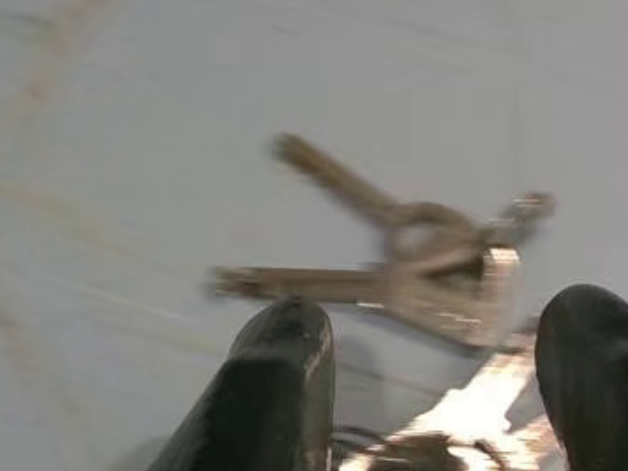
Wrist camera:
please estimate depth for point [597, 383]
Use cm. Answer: 7.7 cm
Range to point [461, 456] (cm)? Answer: 11.8 cm
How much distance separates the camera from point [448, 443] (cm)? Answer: 11.9 cm
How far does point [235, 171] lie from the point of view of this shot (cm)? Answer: 15.1 cm
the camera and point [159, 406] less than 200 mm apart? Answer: yes
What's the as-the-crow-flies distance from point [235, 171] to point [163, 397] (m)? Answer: 0.050 m
